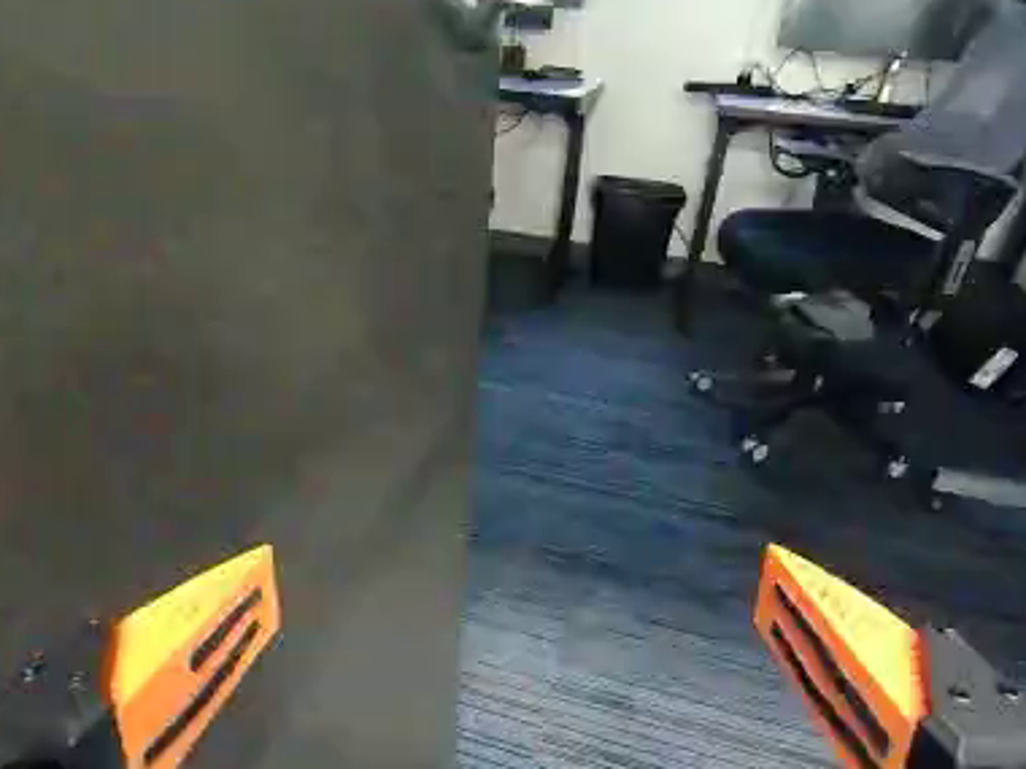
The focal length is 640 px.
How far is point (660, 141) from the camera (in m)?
2.609
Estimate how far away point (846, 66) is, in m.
2.299
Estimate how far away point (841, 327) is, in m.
1.584
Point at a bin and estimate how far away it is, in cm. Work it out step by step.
Location: (635, 214)
Opposite edges: (629, 286), (641, 181)
Size in the image = √((641 − 629)² + (286 − 181)²) = 106 px
Real size ≈ 41.6 cm
Distance = focal length × real size / size in the image = 640 × 41.6 / 106 = 251.2 cm
